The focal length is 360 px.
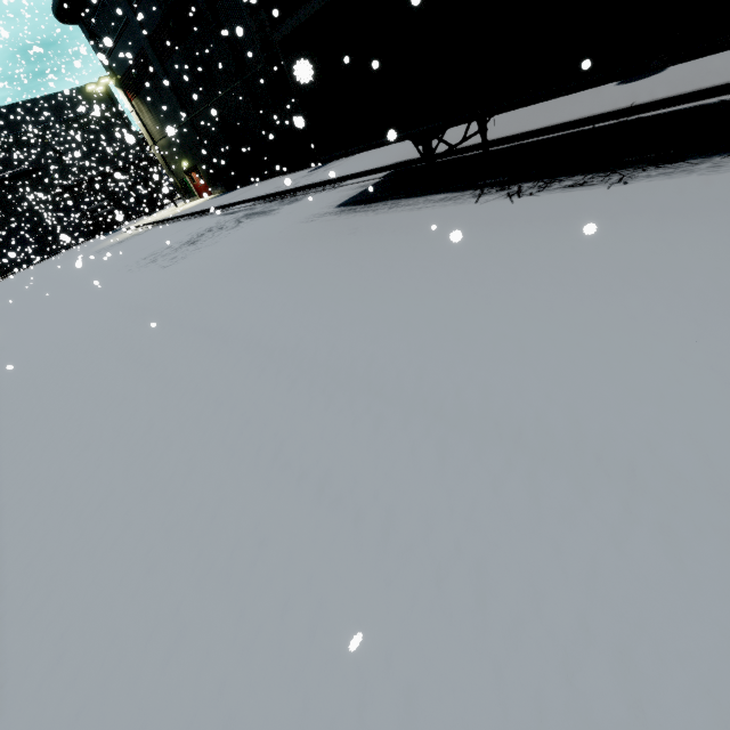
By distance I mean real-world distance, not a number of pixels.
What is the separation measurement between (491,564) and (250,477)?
1958 mm

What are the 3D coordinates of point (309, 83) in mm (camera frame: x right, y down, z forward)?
(-1299, -6602, 8570)

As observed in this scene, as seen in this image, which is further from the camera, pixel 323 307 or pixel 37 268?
pixel 37 268

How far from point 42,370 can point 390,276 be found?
765cm

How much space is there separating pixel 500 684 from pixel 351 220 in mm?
8724

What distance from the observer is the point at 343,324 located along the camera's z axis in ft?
15.2

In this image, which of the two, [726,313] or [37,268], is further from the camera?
[37,268]

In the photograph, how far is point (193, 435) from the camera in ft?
12.5

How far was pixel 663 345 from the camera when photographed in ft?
8.75

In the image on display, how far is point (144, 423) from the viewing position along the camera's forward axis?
171 inches

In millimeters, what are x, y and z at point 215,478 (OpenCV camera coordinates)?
(-1305, 987, 3176)

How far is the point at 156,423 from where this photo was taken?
426cm

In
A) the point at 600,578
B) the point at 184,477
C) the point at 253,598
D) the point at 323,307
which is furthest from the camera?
the point at 323,307

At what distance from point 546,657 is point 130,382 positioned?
233 inches

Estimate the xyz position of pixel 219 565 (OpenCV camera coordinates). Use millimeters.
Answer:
(-988, 1360, 2480)

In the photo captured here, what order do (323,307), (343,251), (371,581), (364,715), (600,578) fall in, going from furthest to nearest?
(343,251)
(323,307)
(371,581)
(600,578)
(364,715)

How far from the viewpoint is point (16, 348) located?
10.2 metres

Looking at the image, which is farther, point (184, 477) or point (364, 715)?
point (184, 477)

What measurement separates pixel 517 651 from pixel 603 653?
342 millimetres

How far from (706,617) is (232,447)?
3.29 m

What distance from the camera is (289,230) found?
33.7 ft

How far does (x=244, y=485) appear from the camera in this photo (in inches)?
118

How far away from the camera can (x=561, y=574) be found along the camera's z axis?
1786 mm
